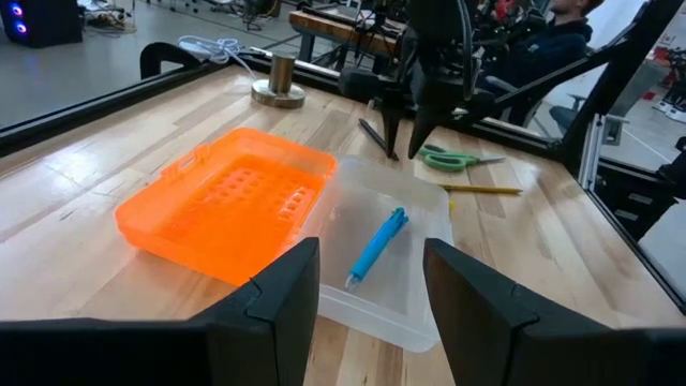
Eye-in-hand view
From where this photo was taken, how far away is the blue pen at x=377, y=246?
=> 13.2in
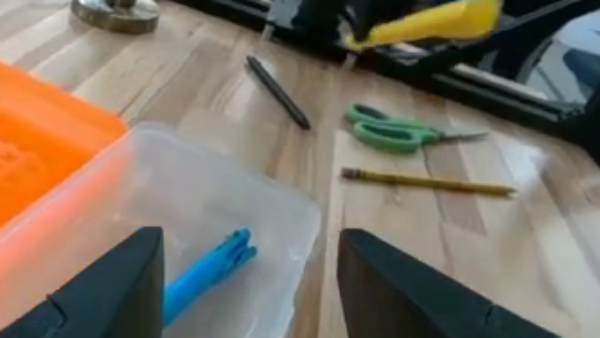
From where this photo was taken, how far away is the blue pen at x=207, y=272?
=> 12.4in
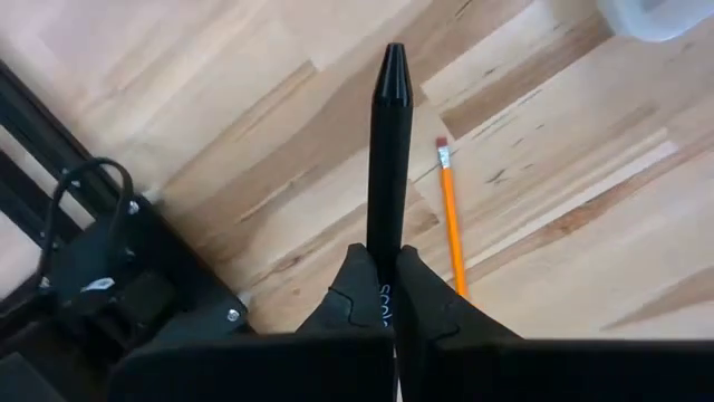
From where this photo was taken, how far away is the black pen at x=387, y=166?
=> 3.4in
